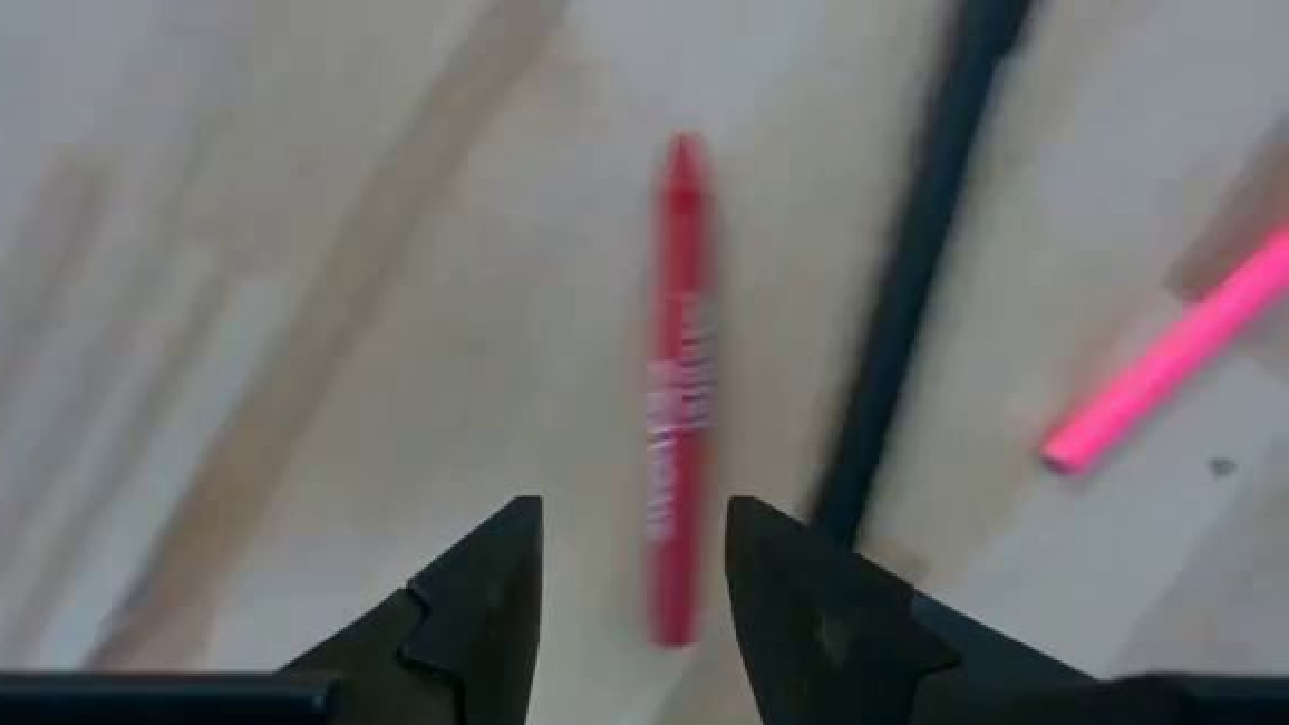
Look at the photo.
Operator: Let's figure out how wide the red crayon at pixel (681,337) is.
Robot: 1.2 centimeters
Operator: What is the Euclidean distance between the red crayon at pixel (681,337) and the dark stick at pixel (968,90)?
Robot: 6.4 centimeters
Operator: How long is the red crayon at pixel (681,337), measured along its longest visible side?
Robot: 9.1 centimeters
